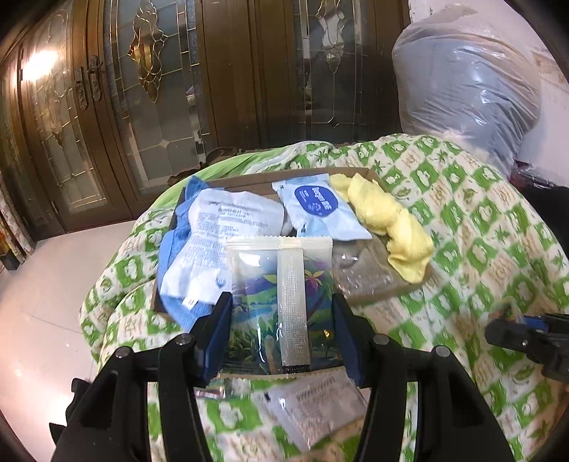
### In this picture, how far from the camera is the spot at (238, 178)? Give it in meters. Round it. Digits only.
0.32

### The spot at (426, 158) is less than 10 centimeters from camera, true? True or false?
False.

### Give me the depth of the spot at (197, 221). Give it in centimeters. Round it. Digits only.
22

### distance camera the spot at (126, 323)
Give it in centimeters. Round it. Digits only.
20

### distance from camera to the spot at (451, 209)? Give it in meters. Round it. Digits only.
0.23

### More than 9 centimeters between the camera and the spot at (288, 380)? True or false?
True.

